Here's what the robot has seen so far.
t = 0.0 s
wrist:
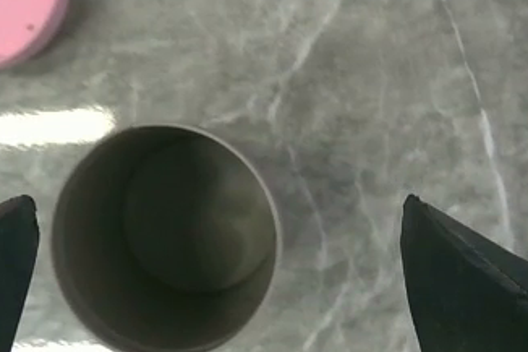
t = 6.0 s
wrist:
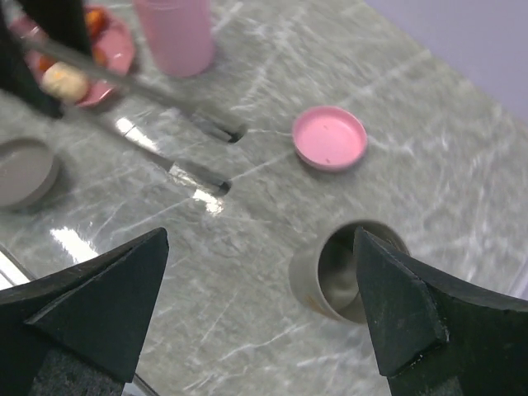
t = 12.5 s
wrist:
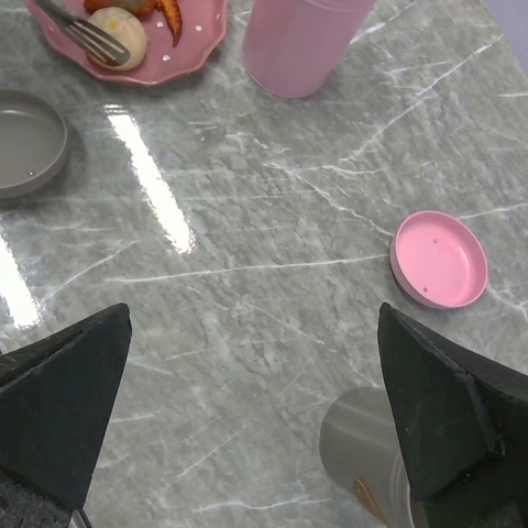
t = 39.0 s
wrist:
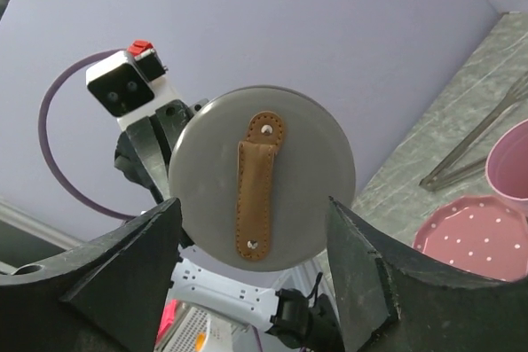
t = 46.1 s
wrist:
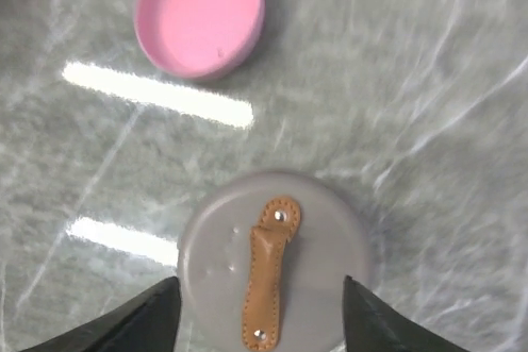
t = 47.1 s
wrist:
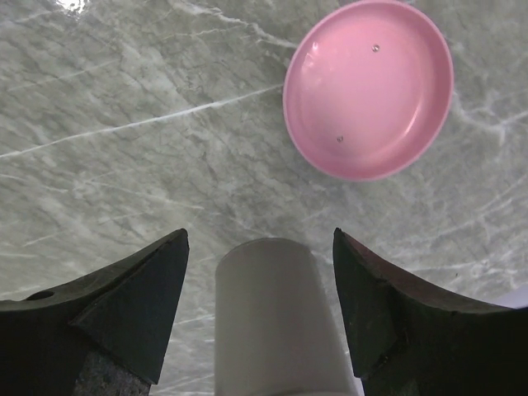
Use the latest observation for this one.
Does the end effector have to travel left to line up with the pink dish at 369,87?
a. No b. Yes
a

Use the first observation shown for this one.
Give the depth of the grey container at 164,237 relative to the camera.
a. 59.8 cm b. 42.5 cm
b

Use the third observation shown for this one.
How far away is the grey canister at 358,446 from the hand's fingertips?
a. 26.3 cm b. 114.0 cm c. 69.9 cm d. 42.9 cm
a

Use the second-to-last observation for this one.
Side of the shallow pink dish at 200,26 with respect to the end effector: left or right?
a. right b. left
b

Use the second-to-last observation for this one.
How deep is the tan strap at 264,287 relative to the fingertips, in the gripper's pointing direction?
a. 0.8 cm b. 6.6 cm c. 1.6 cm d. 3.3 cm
d

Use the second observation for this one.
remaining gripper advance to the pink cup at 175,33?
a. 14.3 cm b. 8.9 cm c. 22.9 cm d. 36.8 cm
d

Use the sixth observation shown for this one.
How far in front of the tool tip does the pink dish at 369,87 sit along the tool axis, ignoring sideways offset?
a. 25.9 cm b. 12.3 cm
b

